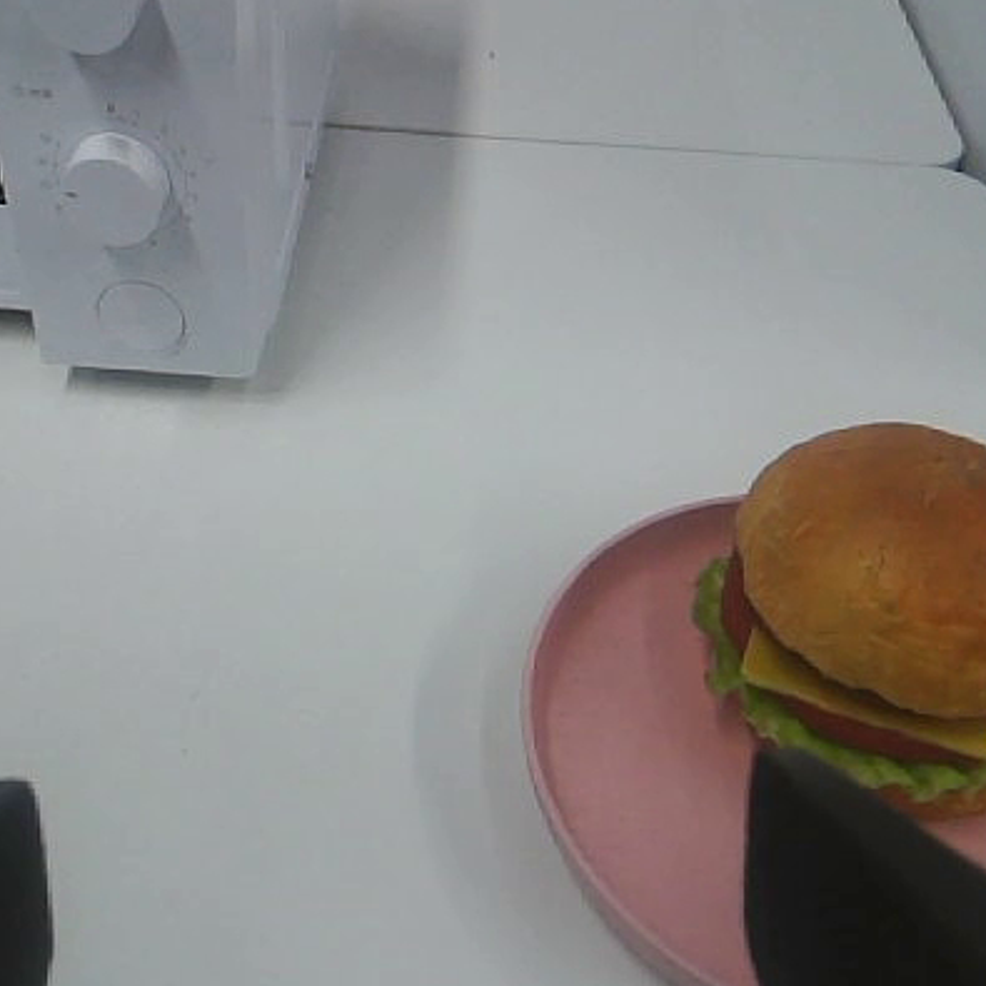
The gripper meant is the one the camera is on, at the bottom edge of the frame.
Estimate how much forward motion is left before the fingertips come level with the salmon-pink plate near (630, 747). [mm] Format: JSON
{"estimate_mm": 266}
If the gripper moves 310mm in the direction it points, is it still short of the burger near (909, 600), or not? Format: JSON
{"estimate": false}
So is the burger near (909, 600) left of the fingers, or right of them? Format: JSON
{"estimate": "right"}
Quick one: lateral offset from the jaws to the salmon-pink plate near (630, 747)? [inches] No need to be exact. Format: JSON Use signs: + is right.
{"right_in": 3}
